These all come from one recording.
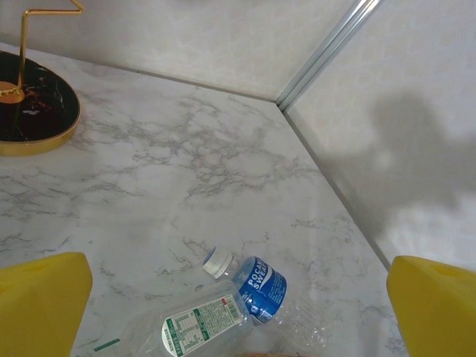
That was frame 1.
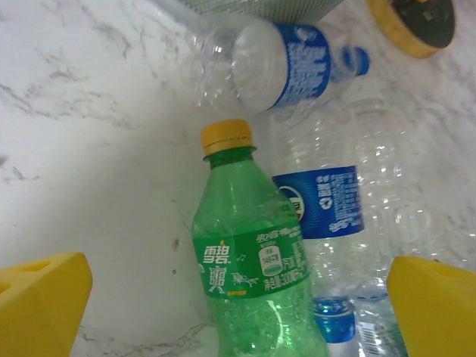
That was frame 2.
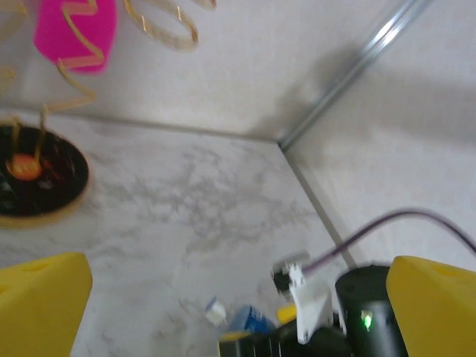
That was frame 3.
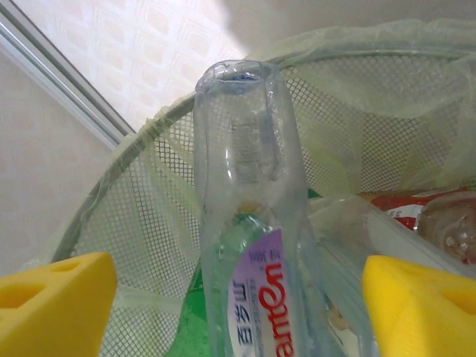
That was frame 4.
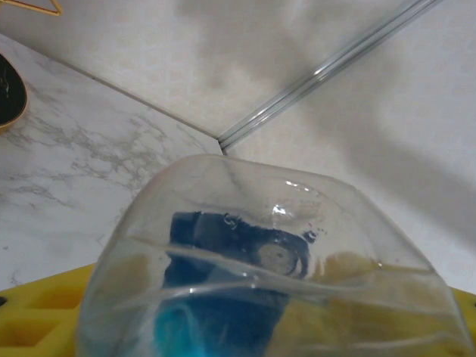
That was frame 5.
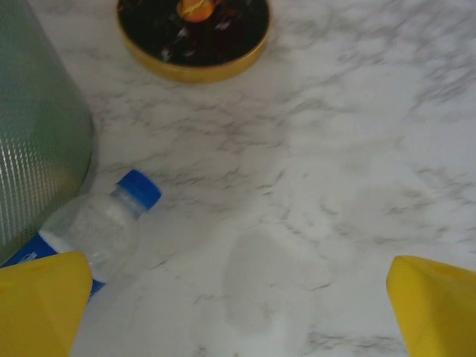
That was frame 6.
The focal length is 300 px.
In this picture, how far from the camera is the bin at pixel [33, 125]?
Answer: 157 mm
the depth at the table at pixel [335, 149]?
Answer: 276 mm
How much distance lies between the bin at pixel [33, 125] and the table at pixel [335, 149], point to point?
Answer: 234 mm
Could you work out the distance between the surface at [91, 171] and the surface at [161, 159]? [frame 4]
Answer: 328 mm
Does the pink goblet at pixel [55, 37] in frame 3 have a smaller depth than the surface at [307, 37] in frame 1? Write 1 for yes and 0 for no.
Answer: 1
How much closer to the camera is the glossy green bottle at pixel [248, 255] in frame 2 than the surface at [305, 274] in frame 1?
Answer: 308 mm
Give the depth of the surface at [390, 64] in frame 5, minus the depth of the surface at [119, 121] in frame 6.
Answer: 401 mm
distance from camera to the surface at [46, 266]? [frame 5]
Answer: 298 mm
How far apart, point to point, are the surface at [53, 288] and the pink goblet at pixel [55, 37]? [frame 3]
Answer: 342 mm
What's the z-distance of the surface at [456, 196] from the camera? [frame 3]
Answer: 547 mm
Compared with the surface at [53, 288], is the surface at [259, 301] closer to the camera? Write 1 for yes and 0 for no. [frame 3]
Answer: 0
